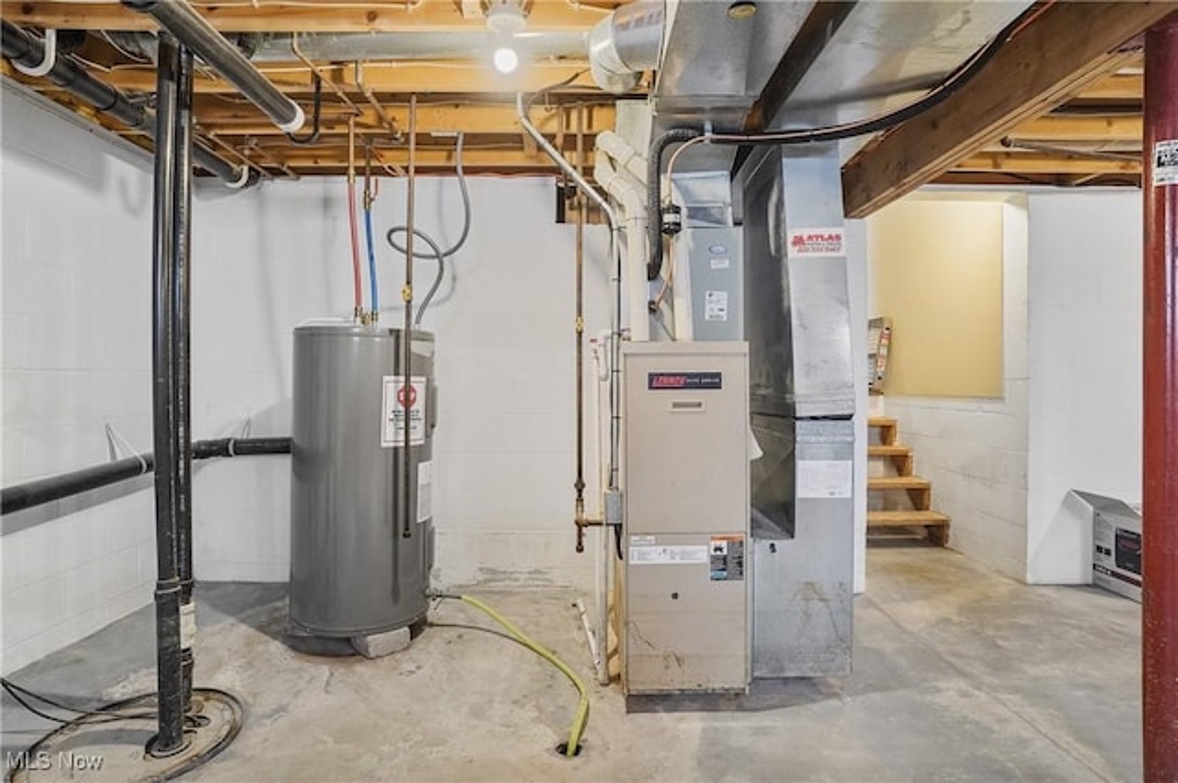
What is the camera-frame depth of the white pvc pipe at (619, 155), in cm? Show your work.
Edge pixels: (597, 135), (646, 173)
Real span parallel to the image plane ~ 25.2 cm
Span in pixels = sqrt((646 - 597)**2 + (173 - 135)**2) = 62 px
Focal length ~ 610 px
Depth = focal length * real span / span in pixels = 610 * 25.2 / 62 = 247.9 cm
